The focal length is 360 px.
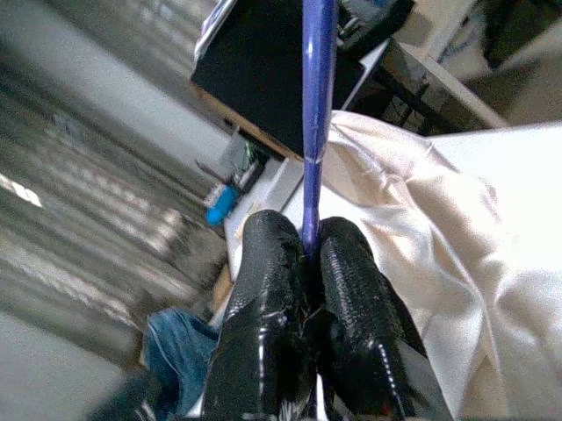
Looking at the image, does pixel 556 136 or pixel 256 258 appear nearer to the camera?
pixel 256 258

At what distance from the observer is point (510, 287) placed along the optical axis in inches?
8.90

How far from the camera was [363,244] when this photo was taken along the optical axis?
8.1 cm

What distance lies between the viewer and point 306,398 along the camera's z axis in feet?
0.197

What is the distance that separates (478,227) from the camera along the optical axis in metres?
0.260

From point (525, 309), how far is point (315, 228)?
200 millimetres

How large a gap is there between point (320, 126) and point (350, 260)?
2.7cm

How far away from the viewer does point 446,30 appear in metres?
0.894

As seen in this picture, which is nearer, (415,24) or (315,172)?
(315,172)

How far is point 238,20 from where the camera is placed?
33.41 inches

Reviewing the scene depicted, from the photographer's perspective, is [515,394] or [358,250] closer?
[358,250]

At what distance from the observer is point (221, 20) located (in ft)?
2.728

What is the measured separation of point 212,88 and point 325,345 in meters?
0.880

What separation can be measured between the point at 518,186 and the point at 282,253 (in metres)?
0.276

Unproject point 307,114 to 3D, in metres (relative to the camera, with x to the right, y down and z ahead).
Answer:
(0.005, -0.018, 0.070)

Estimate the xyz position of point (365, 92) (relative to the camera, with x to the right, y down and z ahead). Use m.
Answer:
(0.217, -0.289, 0.911)

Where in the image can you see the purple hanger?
[315,105]

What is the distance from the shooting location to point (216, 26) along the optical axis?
0.834 meters
